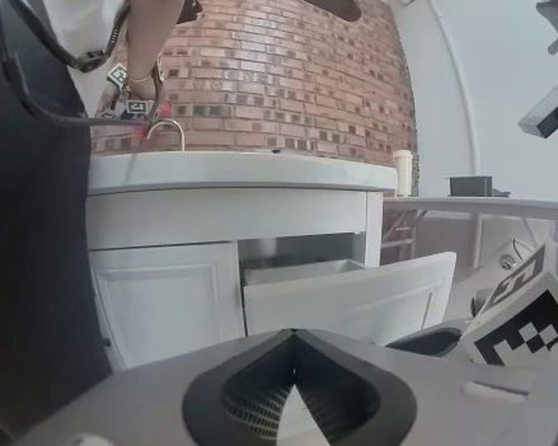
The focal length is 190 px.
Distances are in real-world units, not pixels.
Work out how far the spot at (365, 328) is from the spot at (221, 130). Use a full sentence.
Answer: The distance separating the spot at (365, 328) and the spot at (221, 130) is roughly 0.814m.
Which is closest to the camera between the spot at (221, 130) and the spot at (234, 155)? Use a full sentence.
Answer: Between the spot at (234, 155) and the spot at (221, 130), the nearer to the camera turns out to be the spot at (234, 155).
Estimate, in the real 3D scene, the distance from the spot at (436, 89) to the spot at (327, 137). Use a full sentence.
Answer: The straight-line distance between the spot at (436, 89) and the spot at (327, 137) is 0.870m.
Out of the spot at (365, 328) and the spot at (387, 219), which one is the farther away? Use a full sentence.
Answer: Comparing how far the spot at (365, 328) and the spot at (387, 219) are from the camera, the farther is the spot at (387, 219).
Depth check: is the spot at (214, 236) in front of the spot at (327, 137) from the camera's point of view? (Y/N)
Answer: Y
